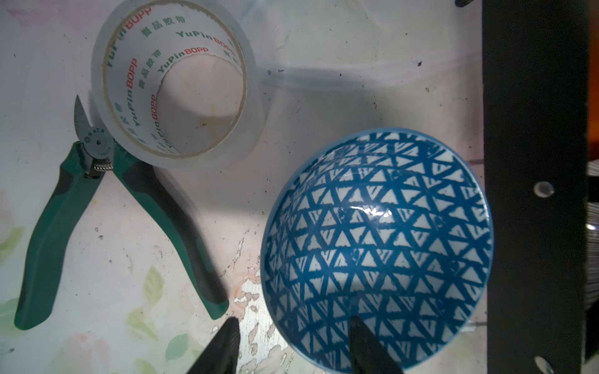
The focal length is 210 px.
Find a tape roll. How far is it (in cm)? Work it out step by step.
Location: (150, 34)
Edges: (92, 84), (258, 84)
Apparent size = 258 - 92 = 166 px
Physical size ≈ 9.3 cm
Depth = focal length * physical size / apparent size = 210 * 9.3 / 166 = 11.8 cm
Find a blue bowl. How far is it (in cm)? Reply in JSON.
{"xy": [377, 242], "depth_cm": 15.0}
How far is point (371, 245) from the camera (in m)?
0.150
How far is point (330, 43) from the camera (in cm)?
16.1
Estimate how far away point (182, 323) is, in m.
0.178
